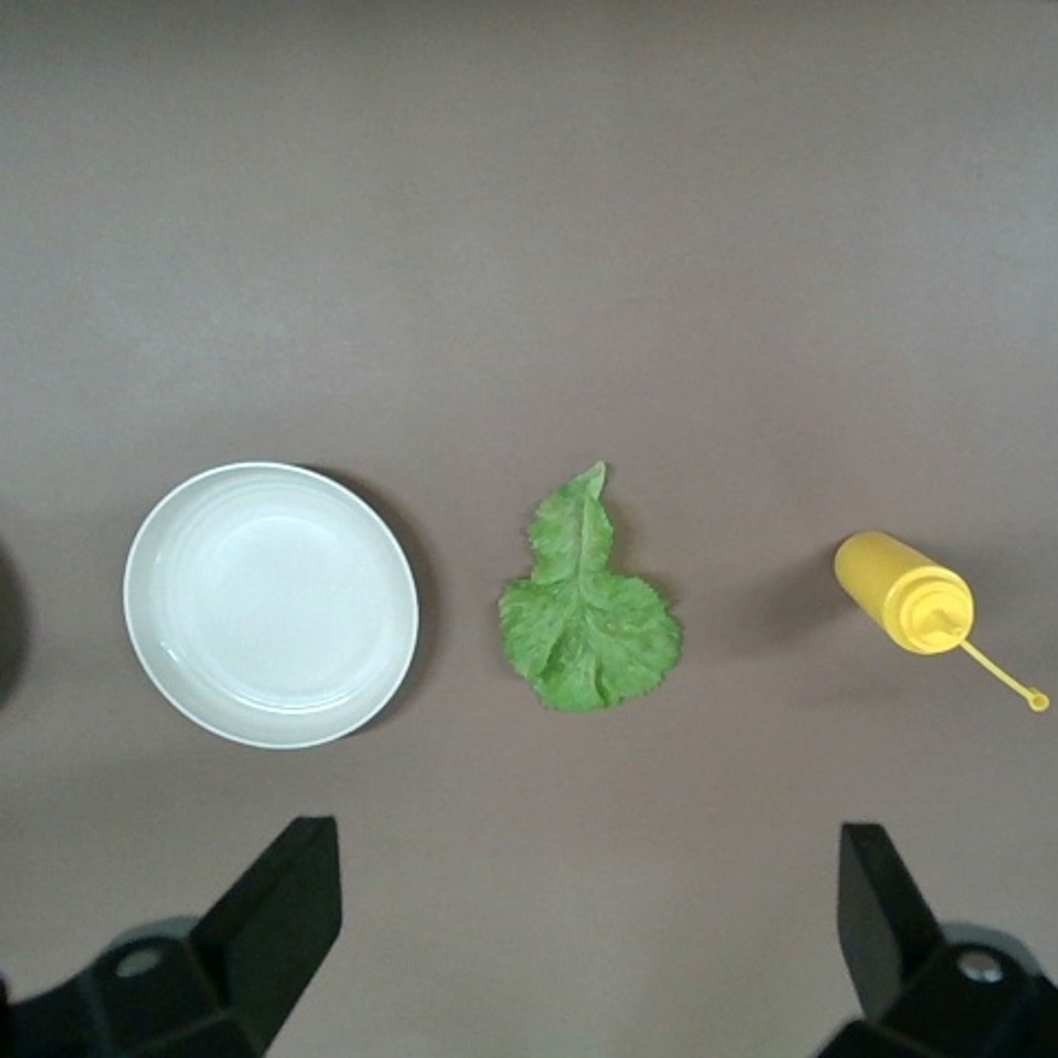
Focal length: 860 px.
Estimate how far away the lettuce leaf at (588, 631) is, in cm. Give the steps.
Actual span ≈ 14.5 cm
Edges: (534, 511), (621, 702)
Span in pixels = √((621 - 534)² + (702 - 511)²) = 210 px
Distance = focal length · actual span / span in pixels = 860 · 14.5 / 210 = 59.4 cm
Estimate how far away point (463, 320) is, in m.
0.56
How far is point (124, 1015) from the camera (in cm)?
9.7
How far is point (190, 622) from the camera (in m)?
0.59
